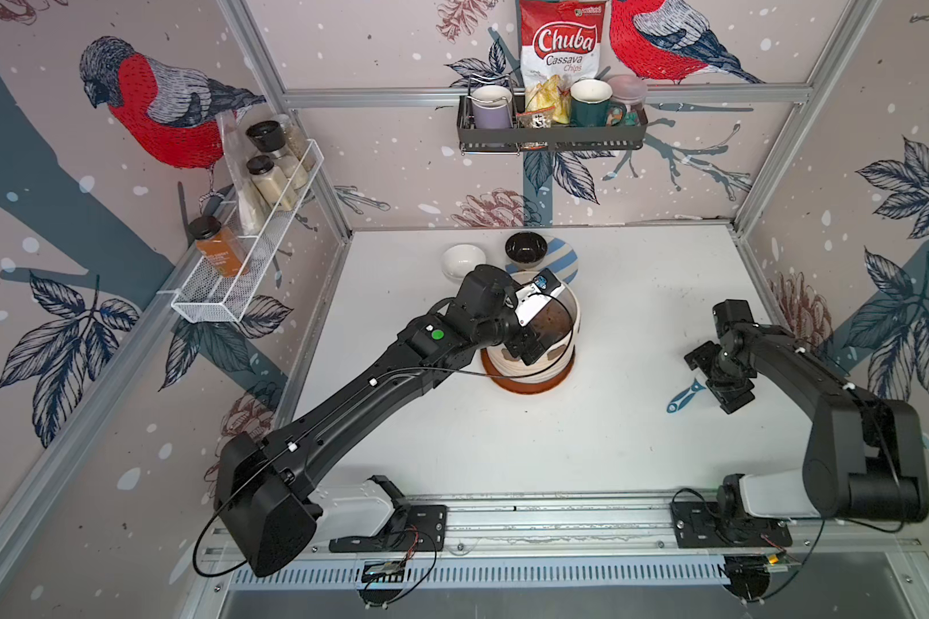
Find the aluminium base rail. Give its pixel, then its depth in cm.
(552, 524), 75.8 cm
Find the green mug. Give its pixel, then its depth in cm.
(588, 104), 81.1 cm
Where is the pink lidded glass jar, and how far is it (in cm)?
(633, 98), 85.0 cm
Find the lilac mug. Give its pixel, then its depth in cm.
(492, 103), 80.0 cm
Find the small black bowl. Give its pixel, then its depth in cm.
(525, 248), 113.7 cm
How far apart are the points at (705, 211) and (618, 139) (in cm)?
50.6
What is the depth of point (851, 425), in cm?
44.5
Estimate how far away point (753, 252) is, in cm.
123.3
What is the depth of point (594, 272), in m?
1.126
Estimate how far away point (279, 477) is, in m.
0.397
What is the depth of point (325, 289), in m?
1.166
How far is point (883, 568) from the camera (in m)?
0.717
